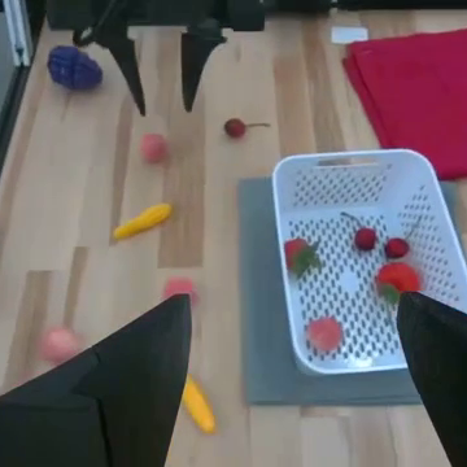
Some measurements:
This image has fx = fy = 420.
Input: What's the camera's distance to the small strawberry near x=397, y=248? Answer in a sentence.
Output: In camera coordinates, the small strawberry near x=397, y=248 has a depth of 16.4 in.
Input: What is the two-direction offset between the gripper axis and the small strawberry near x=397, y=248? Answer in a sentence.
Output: The in-plane displacement from the gripper axis to the small strawberry near x=397, y=248 amounts to 5.1 in right and 4.0 in down.
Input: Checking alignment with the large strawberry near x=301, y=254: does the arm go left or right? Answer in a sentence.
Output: Relative to the end effector, the large strawberry near x=301, y=254 falls on the right.
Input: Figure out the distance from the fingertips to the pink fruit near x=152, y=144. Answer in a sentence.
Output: Distance from the claw tips to the pink fruit near x=152, y=144 is estimated at 15.8 in.
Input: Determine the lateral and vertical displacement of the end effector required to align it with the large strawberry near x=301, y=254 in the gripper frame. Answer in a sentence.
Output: The in-plane displacement from the gripper axis to the large strawberry near x=301, y=254 amounts to 1.3 in right and 4.0 in down.
